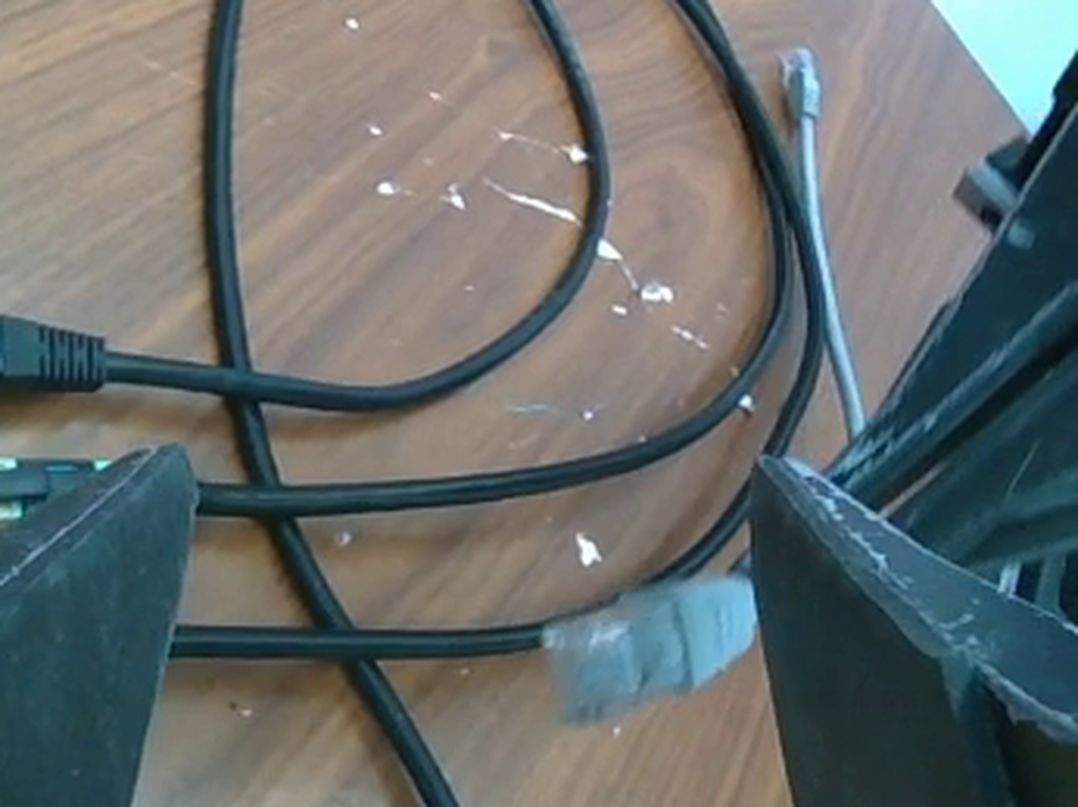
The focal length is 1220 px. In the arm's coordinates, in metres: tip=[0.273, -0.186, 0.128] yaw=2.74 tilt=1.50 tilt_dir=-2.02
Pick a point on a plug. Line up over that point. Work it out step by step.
Plug: pixel (655, 643)
Going straight down, the gripper lands at: (94, 718)
Gap right in the picture ≈ 0.029 m
Gap up in the picture ≈ -0.014 m, ignoring height (the point only appears above the landing spot because of the viewpoint)
Picture right, in the arm's axes = (cos(yaw), sin(yaw)) = (cos(2.74), sin(2.74)) = (-0.920, 0.391)
Picture up, in the arm's axes = (-sin(yaw), cos(yaw)) = (-0.391, -0.920)
Move = gap right × picture right + gap up × picture up = 0.029 × (-0.920, 0.391) + (-0.014) × (-0.391, -0.920) = (-0.021, 0.024) m
New position = tip + move = (0.273, -0.186) + (-0.021, 0.024) = (0.252, -0.162) m
Distance to move = √((-0.021)² + 0.024²) = 0.032 m
Lined up before moving (within 0.02 m)? 0.032 ≥ 0.02, so no
